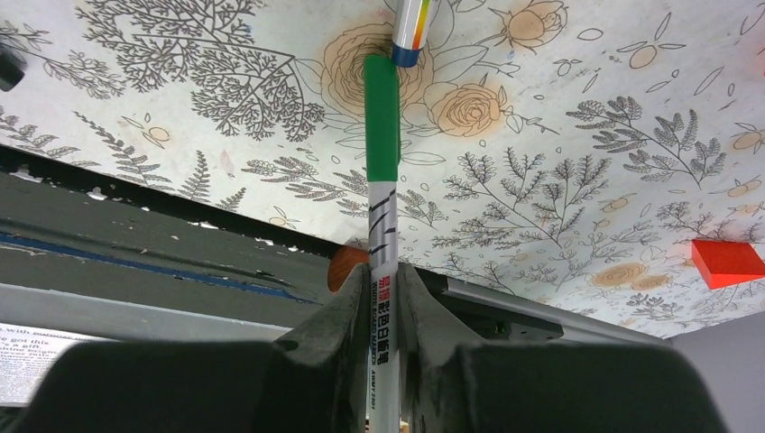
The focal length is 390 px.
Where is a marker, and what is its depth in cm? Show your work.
Pixel: (407, 42)
Endpoints: (394, 25), (426, 35)
Size in the image = sqrt((426 - 394)^2 + (35 - 25)^2) = 34 px
Physical size ≈ 1.0 cm
Depth = focal length * physical size / size in the image = 390 * 1.0 / 34 = 11.5 cm
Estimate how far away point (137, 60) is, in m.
0.130
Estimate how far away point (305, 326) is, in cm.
8.7
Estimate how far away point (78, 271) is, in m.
0.236
